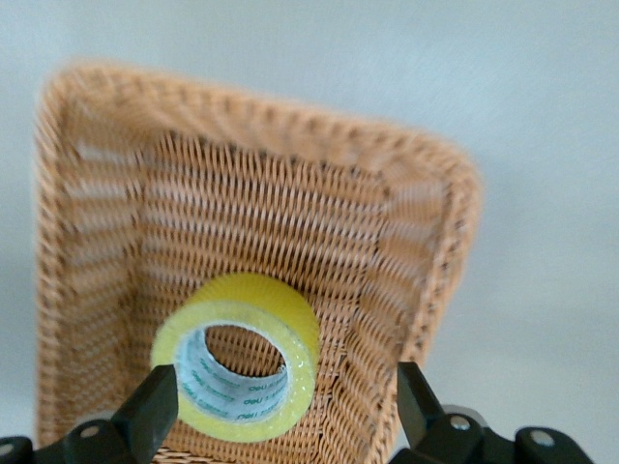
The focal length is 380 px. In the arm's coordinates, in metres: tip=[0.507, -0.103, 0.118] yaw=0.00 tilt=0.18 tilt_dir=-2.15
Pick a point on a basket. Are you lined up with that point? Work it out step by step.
Basket: pixel (290, 193)
Spot straight below the gripper: (311, 273)
Gap right in the picture ≈ -0.013 m
Gap up in the picture ≈ 0.059 m
Picture right, in the arm's axes = (cos(yaw), sin(yaw)) = (cos(0.00), sin(0.00)) = (1.000, 0.000)
Picture up, in the arm's axes = (-sin(yaw), cos(yaw)) = (0.000, 1.000)
Move = gap right * picture right + gap up * picture up = -0.013 * (1.000, 0.000) + 0.059 * (0.000, 1.000) = (-0.013, 0.059) m
Goal = tip + move = (0.507, -0.103) + (-0.013, 0.059) = (0.494, -0.044) m
Length of the move = sqrt((-0.013)^2 + 0.059^2) = 0.060 m
Lined up (within 0.02 m)? 0.060 >= 0.02, so no
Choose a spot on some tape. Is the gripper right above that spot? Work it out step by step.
Tape: pixel (237, 359)
Spot straight below the gripper: (311, 273)
Gap right in the picture ≈ -0.060 m
Gap up in the picture ≈ -0.075 m
Picture right, in the arm's axes = (cos(yaw), sin(yaw)) = (cos(0.00), sin(0.00)) = (1.000, 0.000)
Picture up, in the arm's axes = (-sin(yaw), cos(yaw)) = (0.000, 1.000)
Move = gap right * picture right + gap up * picture up = -0.060 * (1.000, 0.000) + (-0.075) * (0.000, 1.000) = (-0.060, -0.075) m
Goal = tip + move = (0.507, -0.103) + (-0.060, -0.075) = (0.447, -0.178) m
Length of the move = sqrt((-0.060)^2 + (-0.075)^2) = 0.096 m
Lined up (within 0.02 m)? 0.096 >= 0.02, so no
